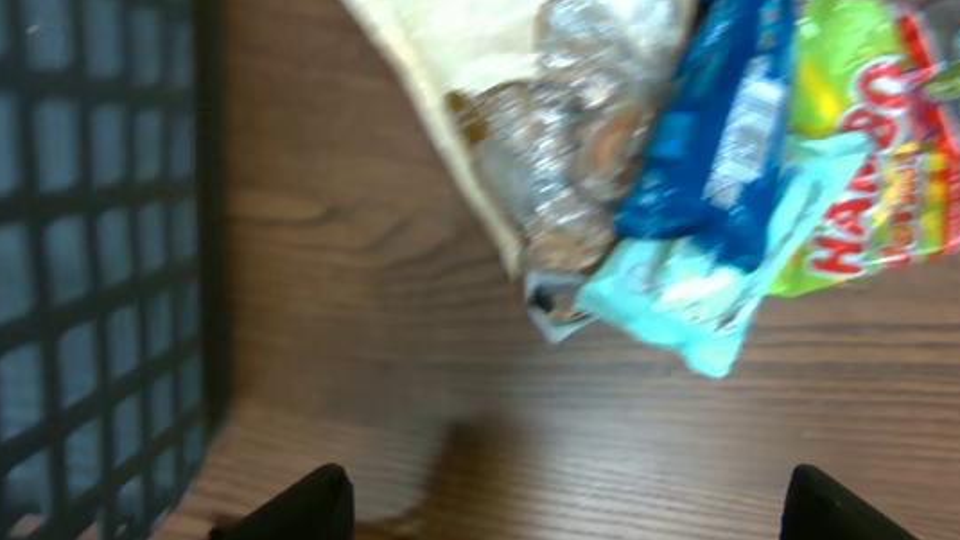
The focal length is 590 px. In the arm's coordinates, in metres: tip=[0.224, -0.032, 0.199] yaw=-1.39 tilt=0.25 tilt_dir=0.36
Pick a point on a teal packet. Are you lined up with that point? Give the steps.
Teal packet: at (677, 298)
Going straight down, the gripper lands at: (574, 280)
Error right in the picture ≈ 0.047 m
Error up in the picture ≈ -0.005 m
Picture right, in the arm's axes = (cos(yaw), sin(yaw)) = (cos(-1.39), sin(-1.39)) = (0.180, -0.984)
Picture up, in the arm's axes = (-sin(yaw), cos(yaw)) = (0.984, 0.180)
Move = error right · picture right + error up · picture up = 0.047 · (0.180, -0.984) + (-0.005) · (0.984, 0.180) = (0.004, -0.047) m
New position = tip + move = (0.224, -0.032) + (0.004, -0.047) = (0.228, -0.079) m
Distance to move = √(0.004² + (-0.047)²) = 0.047 m
Lined up (within 0.02 m)? 0.047 ≥ 0.02, so no
